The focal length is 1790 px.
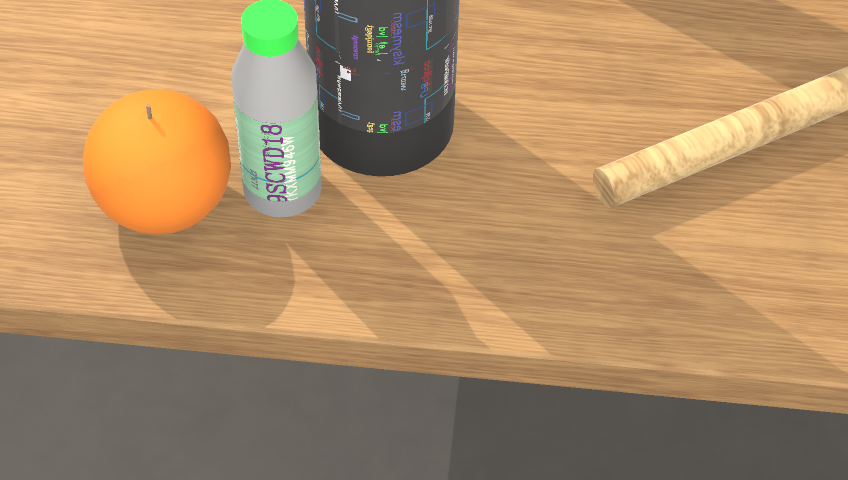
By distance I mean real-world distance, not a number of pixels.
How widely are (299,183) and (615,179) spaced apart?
18.3cm

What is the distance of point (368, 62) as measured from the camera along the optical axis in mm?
990

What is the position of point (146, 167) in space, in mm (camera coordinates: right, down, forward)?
(-153, -40, 983)

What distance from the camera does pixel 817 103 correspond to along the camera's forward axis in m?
1.079

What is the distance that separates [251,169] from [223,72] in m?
0.118

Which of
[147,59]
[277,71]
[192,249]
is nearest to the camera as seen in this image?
[277,71]

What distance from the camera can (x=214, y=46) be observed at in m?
1.131

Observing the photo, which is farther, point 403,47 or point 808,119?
point 808,119

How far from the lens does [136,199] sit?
98.9 cm

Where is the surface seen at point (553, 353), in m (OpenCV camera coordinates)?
(0.072, 0.063, 0.995)

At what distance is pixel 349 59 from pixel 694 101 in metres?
0.240

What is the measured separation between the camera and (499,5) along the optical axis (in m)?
1.156

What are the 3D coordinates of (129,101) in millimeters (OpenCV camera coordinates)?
(-166, -78, 1005)

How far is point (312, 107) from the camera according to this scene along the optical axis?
0.991m

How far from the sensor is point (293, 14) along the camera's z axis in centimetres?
95.2

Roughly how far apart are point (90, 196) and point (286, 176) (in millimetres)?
125

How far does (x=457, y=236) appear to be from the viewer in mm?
1043

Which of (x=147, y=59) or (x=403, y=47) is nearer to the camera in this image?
(x=403, y=47)

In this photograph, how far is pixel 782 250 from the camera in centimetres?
104.0

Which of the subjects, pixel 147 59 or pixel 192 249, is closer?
pixel 192 249

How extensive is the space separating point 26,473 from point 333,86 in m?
0.847

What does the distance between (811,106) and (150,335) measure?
1.366ft

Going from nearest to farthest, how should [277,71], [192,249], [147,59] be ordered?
[277,71], [192,249], [147,59]
